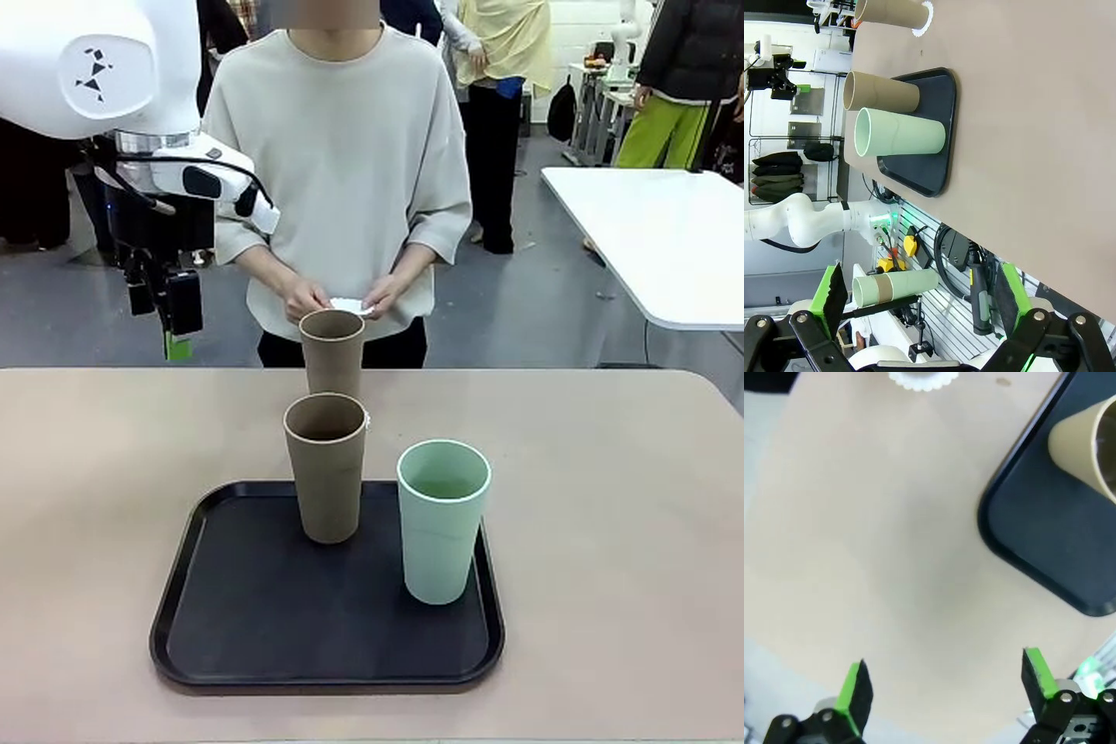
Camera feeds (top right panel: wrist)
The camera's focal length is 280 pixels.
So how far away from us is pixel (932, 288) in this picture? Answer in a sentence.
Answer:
Relative to the camera, pixel (932, 288) sits at a depth of 32.7 inches.
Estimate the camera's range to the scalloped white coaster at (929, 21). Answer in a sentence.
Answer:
In camera coordinates, the scalloped white coaster at (929, 21) has a depth of 22.6 inches.
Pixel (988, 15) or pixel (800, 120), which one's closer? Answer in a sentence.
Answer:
Looking at pixel (800, 120) and pixel (988, 15), the camera sits closer to pixel (988, 15).
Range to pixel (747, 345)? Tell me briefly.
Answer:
The depth at pixel (747, 345) is 2.9 inches.
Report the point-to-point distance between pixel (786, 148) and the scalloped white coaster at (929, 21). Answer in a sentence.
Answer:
The 3D distance between pixel (786, 148) and the scalloped white coaster at (929, 21) comes to 158.5 inches.
